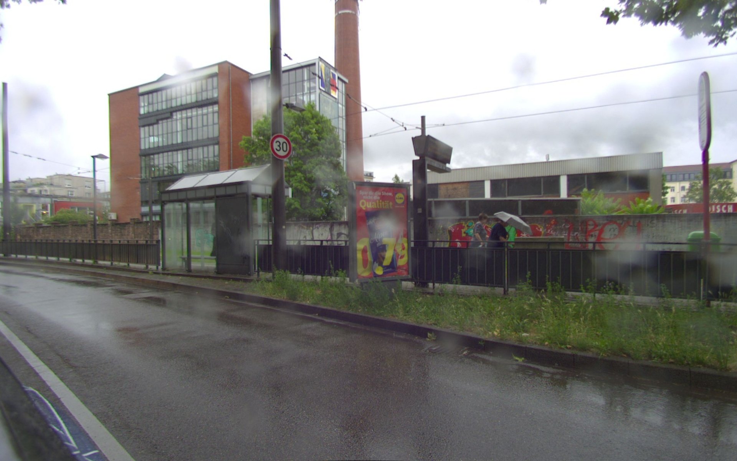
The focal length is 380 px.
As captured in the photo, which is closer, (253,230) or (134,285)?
(253,230)

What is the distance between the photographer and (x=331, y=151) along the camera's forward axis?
3331cm

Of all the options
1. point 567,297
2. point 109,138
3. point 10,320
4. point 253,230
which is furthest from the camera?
point 109,138

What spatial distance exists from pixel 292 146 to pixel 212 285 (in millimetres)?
4095

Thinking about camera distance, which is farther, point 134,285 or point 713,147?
point 134,285

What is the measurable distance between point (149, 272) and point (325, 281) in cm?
758

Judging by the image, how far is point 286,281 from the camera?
26.5 feet

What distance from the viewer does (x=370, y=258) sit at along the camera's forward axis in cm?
724

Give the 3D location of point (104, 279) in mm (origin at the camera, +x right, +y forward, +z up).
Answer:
(-8997, 13337, -1709)

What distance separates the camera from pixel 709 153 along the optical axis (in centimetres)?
585

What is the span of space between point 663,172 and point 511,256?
1763cm

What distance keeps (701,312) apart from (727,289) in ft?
4.57

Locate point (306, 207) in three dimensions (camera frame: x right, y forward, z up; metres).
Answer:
(-4.82, 32.81, 1.80)

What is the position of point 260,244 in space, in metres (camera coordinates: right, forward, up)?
(-2.89, 10.82, -0.43)

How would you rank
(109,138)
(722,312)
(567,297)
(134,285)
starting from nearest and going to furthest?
(722,312) → (567,297) → (134,285) → (109,138)

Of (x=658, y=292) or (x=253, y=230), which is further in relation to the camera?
(x=253, y=230)

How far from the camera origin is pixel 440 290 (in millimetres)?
6933

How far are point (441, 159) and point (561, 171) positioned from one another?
605 inches

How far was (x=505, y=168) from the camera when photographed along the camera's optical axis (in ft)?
73.8

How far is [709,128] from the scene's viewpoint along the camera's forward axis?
590 centimetres

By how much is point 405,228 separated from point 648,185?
723 inches

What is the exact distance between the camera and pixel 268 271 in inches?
393

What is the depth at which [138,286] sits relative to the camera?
1156 centimetres
